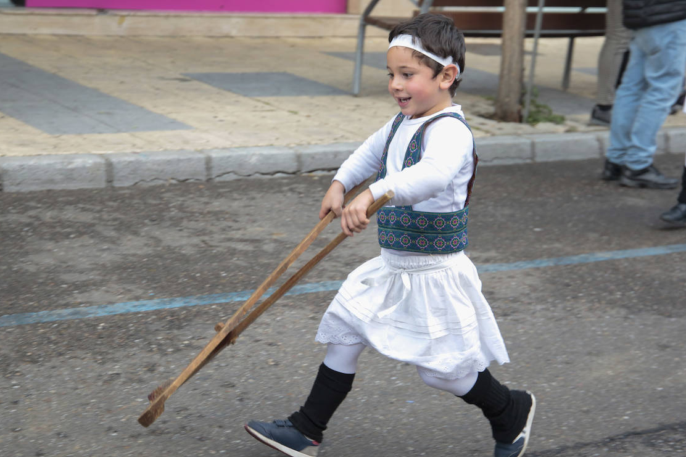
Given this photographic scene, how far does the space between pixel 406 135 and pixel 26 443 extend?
1.48 m

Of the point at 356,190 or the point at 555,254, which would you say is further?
the point at 555,254

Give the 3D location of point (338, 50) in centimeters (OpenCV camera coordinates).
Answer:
(-5, -198, 1144)

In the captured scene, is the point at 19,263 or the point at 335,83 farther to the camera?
the point at 335,83

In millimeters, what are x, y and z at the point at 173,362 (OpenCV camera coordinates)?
(-625, 494, 3763)

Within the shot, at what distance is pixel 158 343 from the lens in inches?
154

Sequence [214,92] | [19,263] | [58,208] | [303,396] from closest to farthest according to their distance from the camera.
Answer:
[303,396] < [19,263] < [58,208] < [214,92]

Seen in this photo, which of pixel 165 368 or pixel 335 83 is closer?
pixel 165 368

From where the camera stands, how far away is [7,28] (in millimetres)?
10318

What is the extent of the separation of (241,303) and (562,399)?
144cm

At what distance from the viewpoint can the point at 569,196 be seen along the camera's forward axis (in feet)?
21.7

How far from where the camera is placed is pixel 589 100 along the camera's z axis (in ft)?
31.5

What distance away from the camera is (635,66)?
684cm

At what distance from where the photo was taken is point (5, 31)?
10309 millimetres

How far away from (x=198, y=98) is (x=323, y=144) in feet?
5.19

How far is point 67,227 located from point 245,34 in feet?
22.3

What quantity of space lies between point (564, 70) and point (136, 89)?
4.25m

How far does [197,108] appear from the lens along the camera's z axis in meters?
7.74

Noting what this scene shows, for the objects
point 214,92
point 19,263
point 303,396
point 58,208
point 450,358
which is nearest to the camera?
point 450,358

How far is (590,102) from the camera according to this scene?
9.48m

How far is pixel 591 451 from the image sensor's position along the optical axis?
10.7 ft

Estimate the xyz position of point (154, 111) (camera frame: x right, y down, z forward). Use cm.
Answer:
(-138, -85, 748)

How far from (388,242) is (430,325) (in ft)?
0.91
